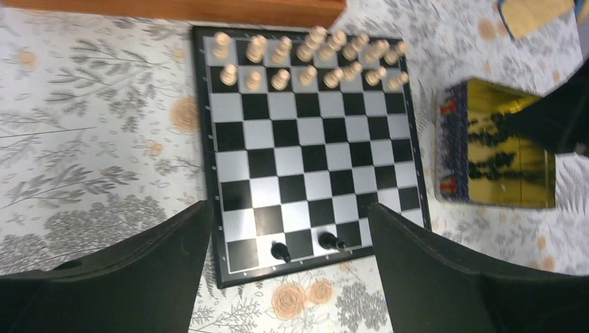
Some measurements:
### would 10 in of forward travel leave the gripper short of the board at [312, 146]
no

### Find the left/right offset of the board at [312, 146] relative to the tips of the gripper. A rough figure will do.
right: 2 cm

